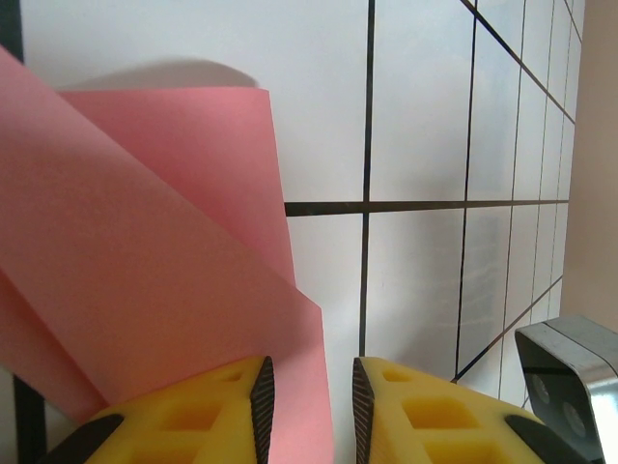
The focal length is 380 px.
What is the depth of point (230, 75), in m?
0.087
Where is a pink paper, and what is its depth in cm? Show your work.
Position in the image: (151, 297)
Endpoints: (78, 366), (201, 213)
Size in pixels = sqrt((201 - 78)**2 + (366 - 213)**2) = 196 px
True size ~ 3.5 cm
Distance from the camera = focal length * true size / size in pixels = 380 * 3.5 / 196 = 6.8 cm
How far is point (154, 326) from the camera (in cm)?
7.4
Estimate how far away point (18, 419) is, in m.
0.062
